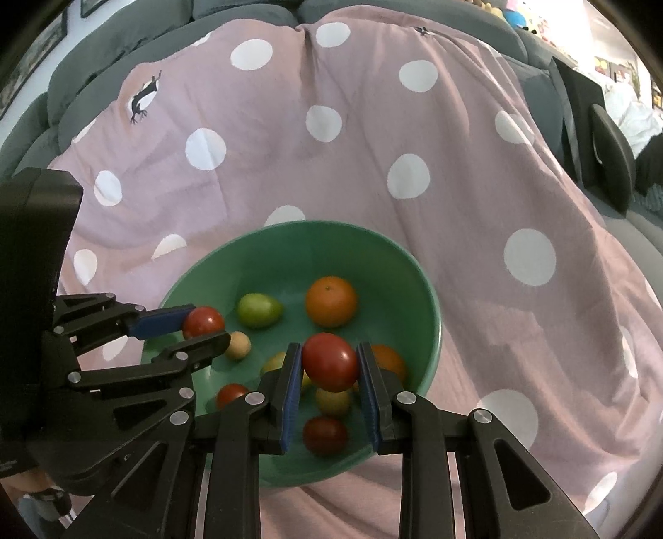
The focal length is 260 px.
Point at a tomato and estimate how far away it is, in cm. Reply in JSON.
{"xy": [330, 362], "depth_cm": 10.4}
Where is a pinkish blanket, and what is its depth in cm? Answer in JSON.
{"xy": [388, 126], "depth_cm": 32.4}
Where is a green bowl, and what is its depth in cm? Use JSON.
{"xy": [277, 261], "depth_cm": 24.1}
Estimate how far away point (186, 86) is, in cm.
26.2
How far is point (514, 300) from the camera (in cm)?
21.5
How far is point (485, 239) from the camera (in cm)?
25.9
